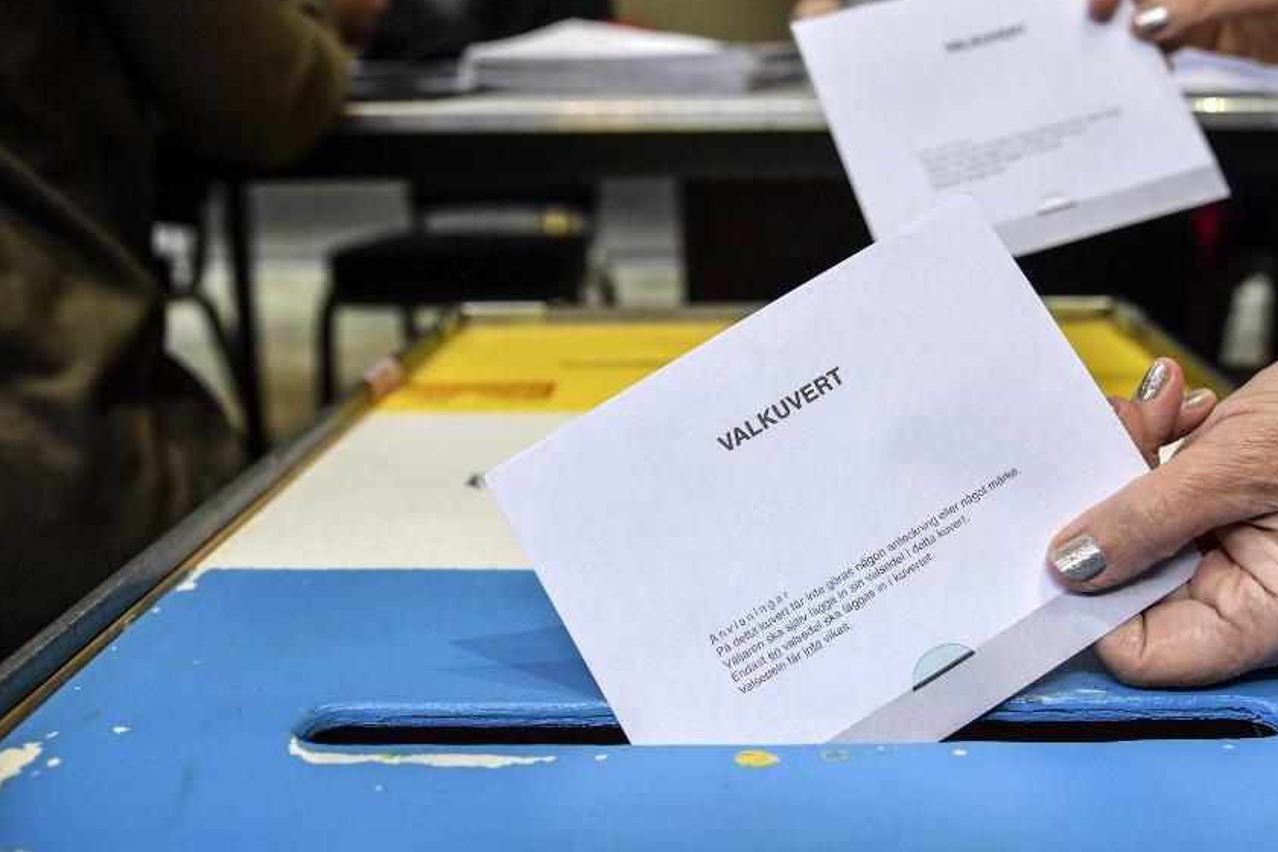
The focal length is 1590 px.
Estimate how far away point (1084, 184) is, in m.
0.527
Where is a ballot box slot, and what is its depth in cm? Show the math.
Position in the image: (613, 735)
Opposite edges: (297, 735), (1274, 729)
Apparent size = √((1274 - 297)² + (735 - 729)²) = 977 px
True size ≈ 24.7 cm
Depth = focal length × true size / apparent size = 1590 × 24.7 / 977 = 40.2 cm
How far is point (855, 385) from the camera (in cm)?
37.7
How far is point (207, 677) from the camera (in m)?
0.398
